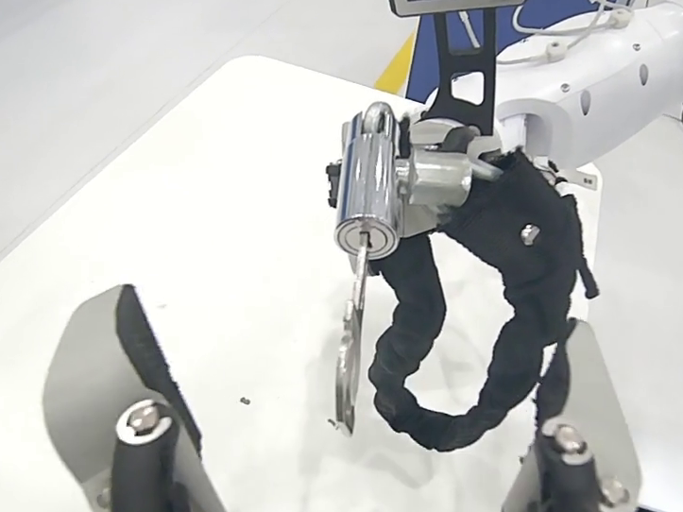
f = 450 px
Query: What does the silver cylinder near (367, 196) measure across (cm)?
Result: 1.7 cm
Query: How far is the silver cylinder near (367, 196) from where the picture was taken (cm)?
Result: 12.7 cm
